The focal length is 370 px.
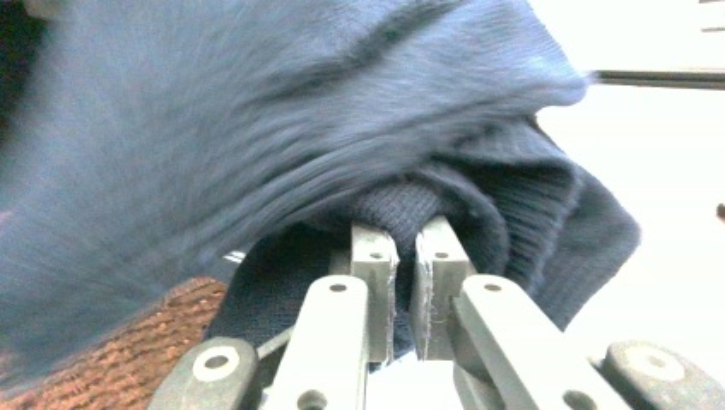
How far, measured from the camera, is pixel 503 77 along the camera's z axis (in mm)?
117

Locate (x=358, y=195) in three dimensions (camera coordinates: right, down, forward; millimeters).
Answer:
(-1, -2, 98)

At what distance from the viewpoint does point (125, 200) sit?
0.107 metres

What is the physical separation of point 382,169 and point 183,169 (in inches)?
2.15

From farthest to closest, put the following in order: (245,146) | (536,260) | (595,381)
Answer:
(536,260) → (245,146) → (595,381)

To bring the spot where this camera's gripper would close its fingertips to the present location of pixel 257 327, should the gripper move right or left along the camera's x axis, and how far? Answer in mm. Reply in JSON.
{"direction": "left", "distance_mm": 37}

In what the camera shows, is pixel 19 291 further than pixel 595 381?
Yes

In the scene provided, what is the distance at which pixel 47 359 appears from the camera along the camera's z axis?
0.392ft

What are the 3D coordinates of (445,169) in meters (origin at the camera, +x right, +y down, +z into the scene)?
(0.026, -0.011, 0.116)

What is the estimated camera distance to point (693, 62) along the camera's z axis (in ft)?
3.287

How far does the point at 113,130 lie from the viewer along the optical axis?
0.357ft

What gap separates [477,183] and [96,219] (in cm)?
12.0

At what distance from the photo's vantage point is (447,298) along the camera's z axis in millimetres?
81

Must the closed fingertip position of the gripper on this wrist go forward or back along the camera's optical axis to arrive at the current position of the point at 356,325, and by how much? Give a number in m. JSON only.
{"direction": "back", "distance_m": 0.051}

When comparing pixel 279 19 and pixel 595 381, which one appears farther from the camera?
pixel 279 19

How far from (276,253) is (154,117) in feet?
0.174

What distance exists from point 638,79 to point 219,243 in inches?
44.53

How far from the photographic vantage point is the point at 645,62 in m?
1.089

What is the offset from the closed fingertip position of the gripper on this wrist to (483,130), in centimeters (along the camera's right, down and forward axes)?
(3.0, -3.0, 0.6)

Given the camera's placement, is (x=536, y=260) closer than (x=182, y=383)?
No

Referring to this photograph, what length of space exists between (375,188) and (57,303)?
0.333 feet

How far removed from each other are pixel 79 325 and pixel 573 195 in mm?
162

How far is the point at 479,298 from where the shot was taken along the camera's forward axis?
6.9 cm

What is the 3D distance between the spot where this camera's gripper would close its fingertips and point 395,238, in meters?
0.020

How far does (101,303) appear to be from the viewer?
0.365 ft

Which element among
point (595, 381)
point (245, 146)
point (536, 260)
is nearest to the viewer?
point (595, 381)

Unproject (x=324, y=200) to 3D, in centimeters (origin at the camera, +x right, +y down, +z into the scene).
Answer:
(-1.0, -0.1, 9.5)
